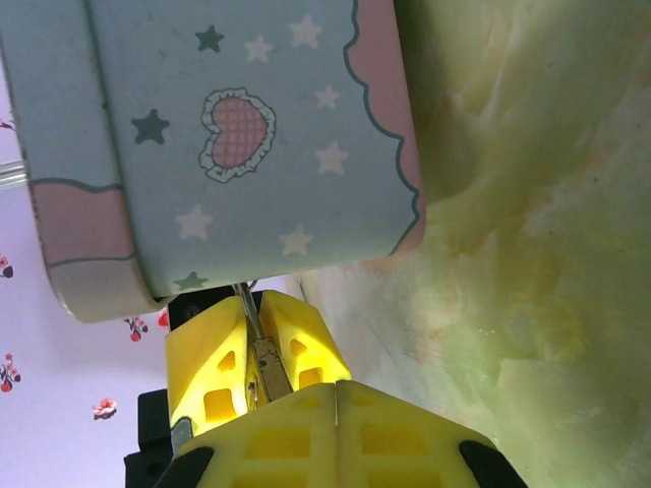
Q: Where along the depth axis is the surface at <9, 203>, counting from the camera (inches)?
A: The depth of the surface at <9, 203> is 31.9 in.
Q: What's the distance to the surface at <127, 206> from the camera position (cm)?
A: Along the camera's viewing axis, the surface at <127, 206> is 7.7 cm out.
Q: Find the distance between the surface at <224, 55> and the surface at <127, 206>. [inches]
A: The distance from the surface at <224, 55> to the surface at <127, 206> is 1.4 in.
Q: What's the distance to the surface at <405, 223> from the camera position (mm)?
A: The surface at <405, 223> is at a depth of 83 mm.
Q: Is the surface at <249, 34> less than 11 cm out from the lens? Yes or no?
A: yes
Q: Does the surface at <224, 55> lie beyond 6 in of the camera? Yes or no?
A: no
